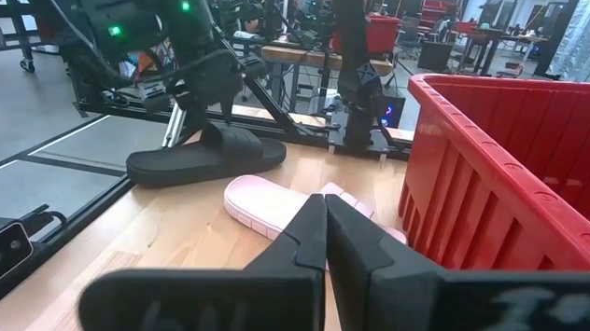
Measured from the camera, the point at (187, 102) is 44.0 centimetres away.
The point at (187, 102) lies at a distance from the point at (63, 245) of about 23.7 centimetres.
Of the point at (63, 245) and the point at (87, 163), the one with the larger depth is the point at (87, 163).
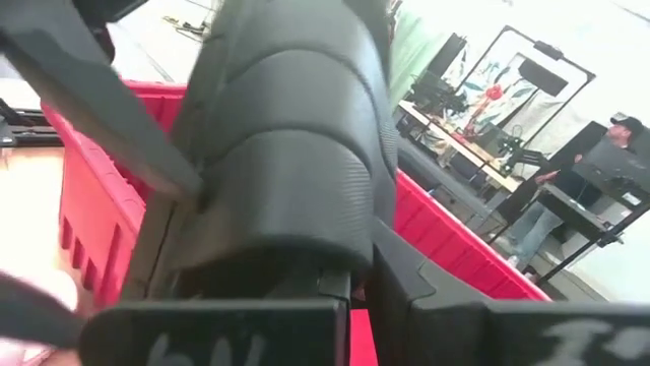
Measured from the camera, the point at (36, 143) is 50.1 centimetres away.
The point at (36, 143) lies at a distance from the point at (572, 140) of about 362.8 centimetres.
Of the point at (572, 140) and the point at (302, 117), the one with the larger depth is the point at (572, 140).
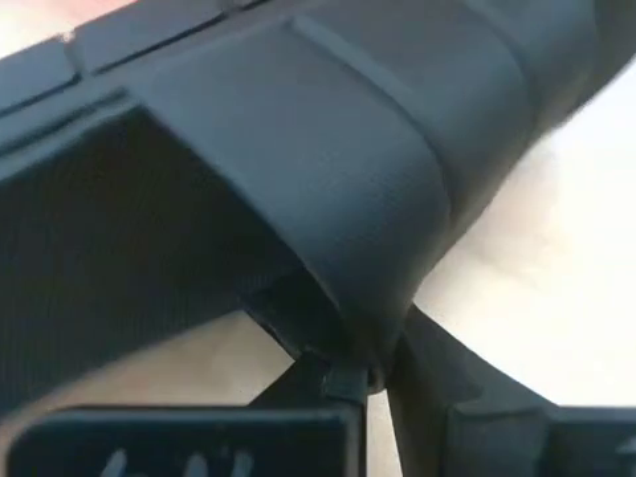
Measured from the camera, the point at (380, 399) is 15.3 centimetres away.
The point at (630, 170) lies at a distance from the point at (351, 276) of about 20.0 centimetres.
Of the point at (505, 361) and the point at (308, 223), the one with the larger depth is the point at (505, 361).
